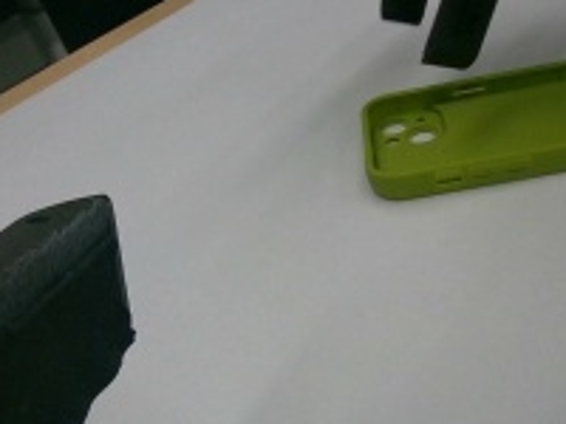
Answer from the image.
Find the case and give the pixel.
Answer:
(541,122)
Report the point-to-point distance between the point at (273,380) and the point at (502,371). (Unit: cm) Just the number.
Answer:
7.6
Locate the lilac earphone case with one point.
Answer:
No lilac earphone case visible.
